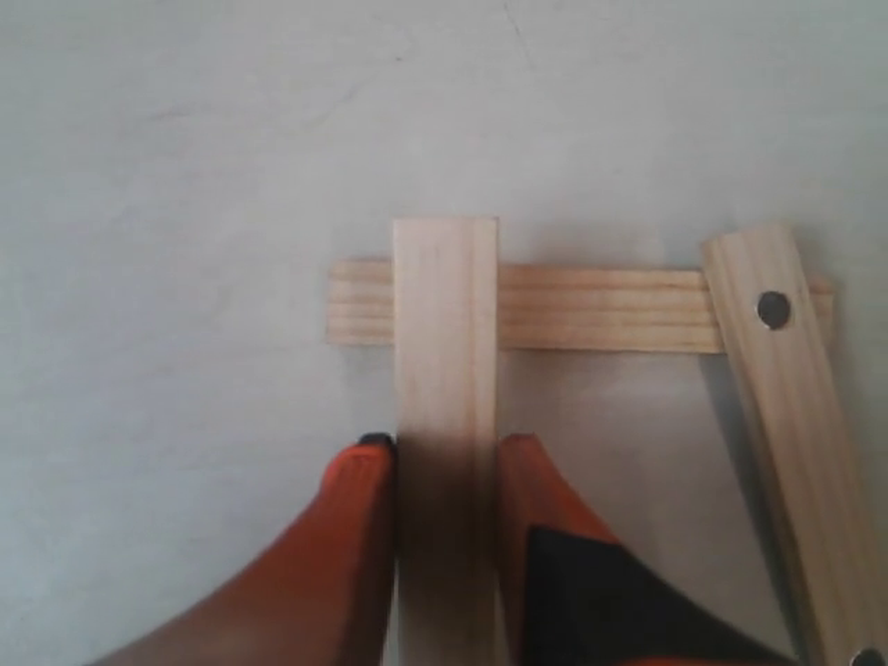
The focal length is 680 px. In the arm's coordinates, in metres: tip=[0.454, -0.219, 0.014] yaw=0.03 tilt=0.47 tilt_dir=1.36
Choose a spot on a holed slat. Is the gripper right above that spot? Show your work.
Holed slat: at (791, 416)
Where the gripper would land: (451, 484)
Gap right in the picture ≈ 0.066 m
Gap up in the picture ≈ 0.011 m
Picture right, in the arm's axes = (cos(yaw), sin(yaw)) = (cos(0.03), sin(0.03)) = (1.000, 0.030)
Picture up, in the arm's axes = (-sin(yaw), cos(yaw)) = (-0.030, 1.000)
Move = gap right × picture right + gap up × picture up = 0.066 × (1.000, 0.030) + 0.011 × (-0.030, 1.000) = (0.066, 0.013) m
Goal = tip + move = (0.454, -0.219) + (0.066, 0.013) = (0.520, -0.206) m
Length of the move = √(0.066² + 0.013²) = 0.067 m
Lined up (within 0.02 m)? 0.067 ≥ 0.02, so no
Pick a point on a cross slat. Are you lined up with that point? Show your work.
Cross slat: at (597, 307)
Where the gripper would land: (451, 484)
Gap right in the picture ≈ 0.033 m
Gap up in the picture ≈ 0.033 m
Picture right, in the arm's axes = (cos(yaw), sin(yaw)) = (cos(0.03), sin(0.03)) = (1.000, 0.030)
Picture up, in the arm's axes = (-sin(yaw), cos(yaw)) = (-0.030, 1.000)
Move = gap right × picture right + gap up × picture up = 0.033 × (1.000, 0.030) + 0.033 × (-0.030, 1.000) = (0.032, 0.034) m
Goal = tip + move = (0.454, -0.219) + (0.032, 0.034) = (0.486, -0.185) m
Length of the move = √(0.032² + 0.034²) = 0.047 m
Lined up (within 0.02 m)? 0.047 ≥ 0.02, so no
